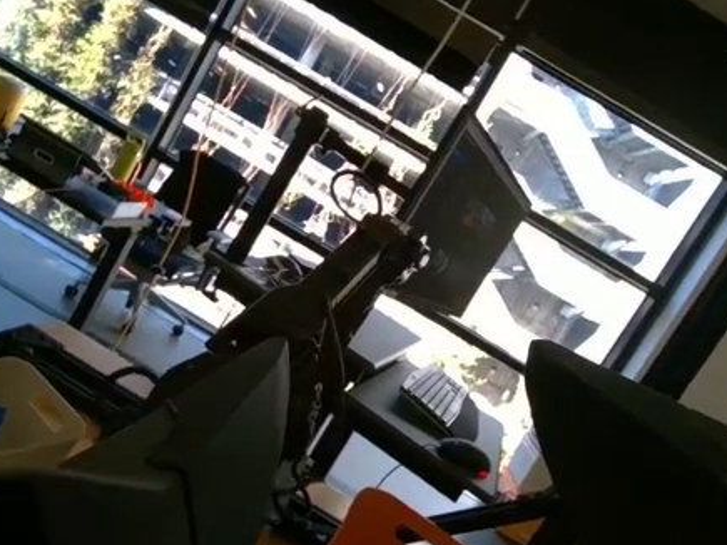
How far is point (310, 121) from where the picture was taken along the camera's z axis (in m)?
1.201

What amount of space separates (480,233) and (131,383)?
0.836 meters

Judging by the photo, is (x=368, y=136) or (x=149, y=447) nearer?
(x=149, y=447)

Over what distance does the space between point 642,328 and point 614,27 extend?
1842 millimetres

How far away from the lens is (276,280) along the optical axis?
50.46 inches

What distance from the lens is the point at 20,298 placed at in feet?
8.958

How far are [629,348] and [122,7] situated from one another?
390.5cm

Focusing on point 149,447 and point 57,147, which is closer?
point 149,447

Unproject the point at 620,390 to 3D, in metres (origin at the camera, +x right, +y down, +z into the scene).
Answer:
(0.039, 0.018, 0.082)

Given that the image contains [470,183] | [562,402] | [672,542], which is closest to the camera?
[672,542]

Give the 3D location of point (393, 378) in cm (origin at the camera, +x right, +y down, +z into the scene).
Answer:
(7.4, 26.2, 133.6)

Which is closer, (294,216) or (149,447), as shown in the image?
(149,447)

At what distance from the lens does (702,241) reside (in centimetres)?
336.2

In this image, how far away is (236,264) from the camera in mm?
1241

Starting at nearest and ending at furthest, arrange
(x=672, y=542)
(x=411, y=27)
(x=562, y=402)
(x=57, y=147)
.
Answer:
(x=672, y=542), (x=562, y=402), (x=57, y=147), (x=411, y=27)

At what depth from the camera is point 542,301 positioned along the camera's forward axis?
11.630ft

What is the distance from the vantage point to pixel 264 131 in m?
3.413

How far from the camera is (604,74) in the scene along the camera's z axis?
10.273ft

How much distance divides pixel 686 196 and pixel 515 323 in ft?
4.312

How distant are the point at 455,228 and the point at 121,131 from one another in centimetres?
297.7

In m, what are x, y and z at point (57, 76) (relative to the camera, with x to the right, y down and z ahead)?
(-1.976, -1.268, 3.430)

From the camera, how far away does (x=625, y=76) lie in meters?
3.124

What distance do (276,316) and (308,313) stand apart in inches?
1.22
